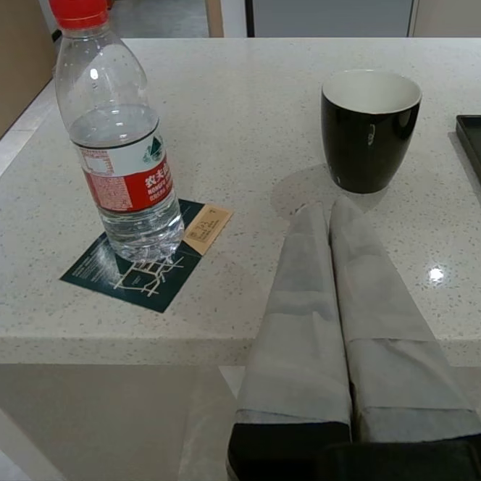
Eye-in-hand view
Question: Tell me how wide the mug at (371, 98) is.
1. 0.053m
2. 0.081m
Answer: 2.

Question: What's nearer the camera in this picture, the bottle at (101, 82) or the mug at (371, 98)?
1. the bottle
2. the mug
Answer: 1.

